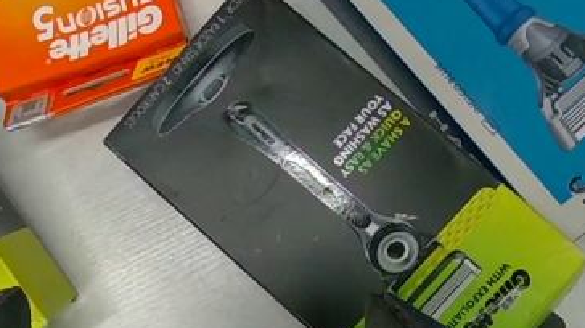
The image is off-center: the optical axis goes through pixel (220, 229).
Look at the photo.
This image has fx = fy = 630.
Roughly where is the black-and-lime pack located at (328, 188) relative to the camera, in centimetres? Use x right, y down, z forward for the axes and give x, y, z. (4.5, -1.6, 26.1)
